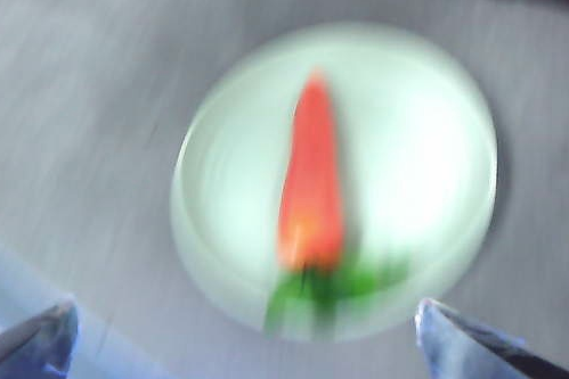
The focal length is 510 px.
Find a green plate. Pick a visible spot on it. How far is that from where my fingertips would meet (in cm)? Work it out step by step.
Where the fingertips would meet: pixel (250, 313), depth: about 13.4 cm
Green plate: pixel (417, 153), depth: about 32.3 cm
Forward = object depth - fingertip depth = 32.3 - 13.4 = 18.9 cm
Right of the fingertips: about 10.5 cm
Down from the fingertips: about -6.5 cm
Straight-line distance = sqrt(forward^2 + right^2 + down^2) = sqrt(18.9^2 + 10.5^2 + (-6.5)^2) = 22.6 cm
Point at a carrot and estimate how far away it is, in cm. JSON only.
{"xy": [311, 213], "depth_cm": 29.4}
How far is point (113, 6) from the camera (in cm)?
44.7
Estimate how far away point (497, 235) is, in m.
0.299
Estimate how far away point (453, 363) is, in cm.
11.3
